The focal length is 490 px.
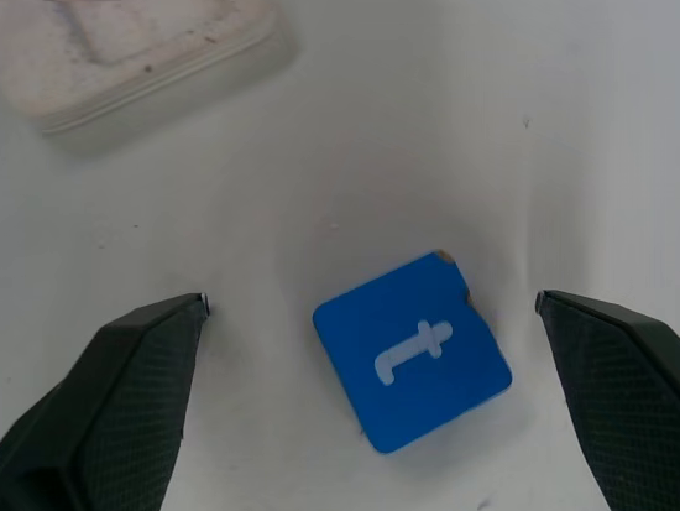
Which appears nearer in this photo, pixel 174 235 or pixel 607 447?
pixel 607 447

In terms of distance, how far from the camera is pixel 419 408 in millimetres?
96

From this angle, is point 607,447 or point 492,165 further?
point 492,165

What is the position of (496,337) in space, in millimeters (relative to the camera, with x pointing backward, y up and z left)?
(-111, -19, -36)

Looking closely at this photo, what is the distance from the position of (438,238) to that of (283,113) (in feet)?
0.159

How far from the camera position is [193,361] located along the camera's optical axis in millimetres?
91

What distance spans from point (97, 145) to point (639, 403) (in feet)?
0.398

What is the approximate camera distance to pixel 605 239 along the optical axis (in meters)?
0.118

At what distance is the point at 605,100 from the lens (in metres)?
0.125

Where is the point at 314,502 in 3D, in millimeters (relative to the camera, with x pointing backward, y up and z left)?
(-101, -52, 5)

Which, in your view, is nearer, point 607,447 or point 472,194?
point 607,447

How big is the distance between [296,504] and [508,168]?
92mm

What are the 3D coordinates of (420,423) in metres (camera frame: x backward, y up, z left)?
(-0.096, -0.034, -0.016)

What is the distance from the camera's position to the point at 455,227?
11.7 centimetres

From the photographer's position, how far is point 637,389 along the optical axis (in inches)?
2.62

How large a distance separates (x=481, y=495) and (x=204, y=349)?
68 millimetres

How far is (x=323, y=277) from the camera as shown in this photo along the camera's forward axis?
11.3cm

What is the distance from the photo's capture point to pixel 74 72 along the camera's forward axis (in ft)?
0.384

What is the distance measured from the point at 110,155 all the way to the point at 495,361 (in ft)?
0.328

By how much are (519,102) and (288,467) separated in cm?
10.4

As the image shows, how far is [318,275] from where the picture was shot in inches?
4.45
